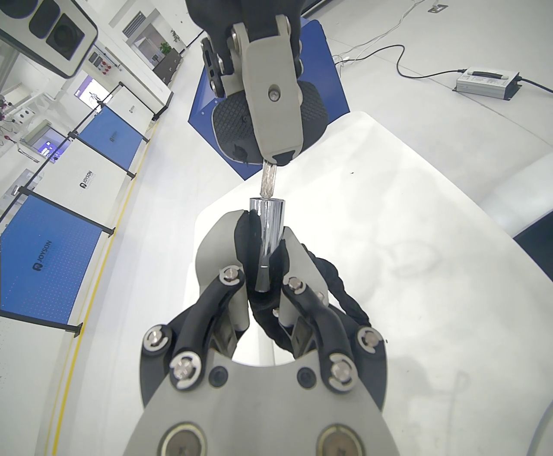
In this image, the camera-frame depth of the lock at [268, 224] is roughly 0.107 metres.
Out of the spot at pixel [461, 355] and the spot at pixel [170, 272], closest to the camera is the spot at pixel [461, 355].
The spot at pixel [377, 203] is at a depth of 0.381 metres.
